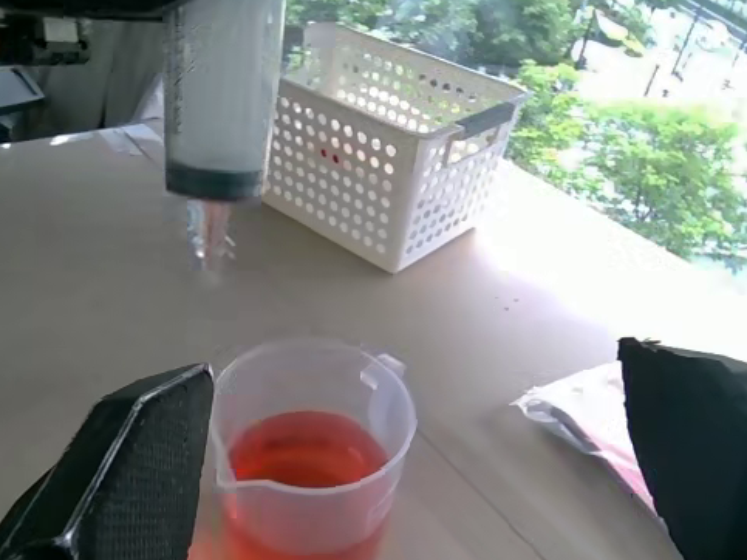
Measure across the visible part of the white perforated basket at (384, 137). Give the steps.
Actual size ~ 20.1 cm
Edges: (344, 246), (416, 52)
Size in pixels = sqrt((416 - 344)**2 + (246 - 52)**2) = 207 px
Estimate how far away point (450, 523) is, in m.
0.363
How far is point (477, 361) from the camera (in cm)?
47.5
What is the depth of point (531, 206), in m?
0.677
